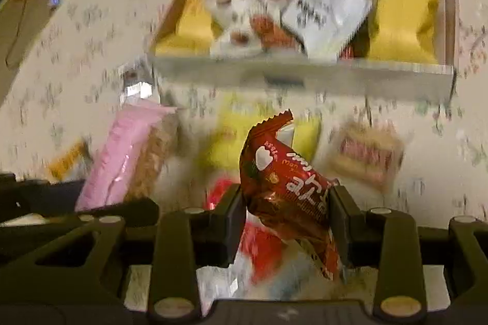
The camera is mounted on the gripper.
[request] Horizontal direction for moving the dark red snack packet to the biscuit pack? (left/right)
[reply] right
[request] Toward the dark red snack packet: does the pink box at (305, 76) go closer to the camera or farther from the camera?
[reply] closer
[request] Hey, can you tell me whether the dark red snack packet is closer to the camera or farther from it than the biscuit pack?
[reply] closer
